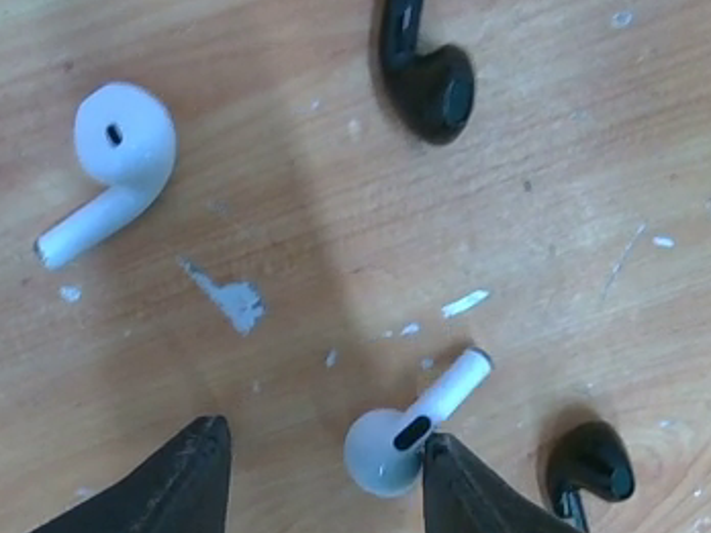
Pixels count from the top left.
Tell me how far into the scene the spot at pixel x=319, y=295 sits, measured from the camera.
About 143 mm
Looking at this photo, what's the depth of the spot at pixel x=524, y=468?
About 158 mm
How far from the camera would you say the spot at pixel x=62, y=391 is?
About 142 mm
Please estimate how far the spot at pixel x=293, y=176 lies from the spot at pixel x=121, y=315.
About 39 mm
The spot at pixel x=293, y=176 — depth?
About 137 mm
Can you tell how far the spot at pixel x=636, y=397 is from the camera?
About 157 mm
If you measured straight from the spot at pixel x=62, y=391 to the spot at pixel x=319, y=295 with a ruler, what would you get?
About 50 mm
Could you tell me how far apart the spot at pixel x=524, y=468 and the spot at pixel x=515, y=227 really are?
About 49 mm
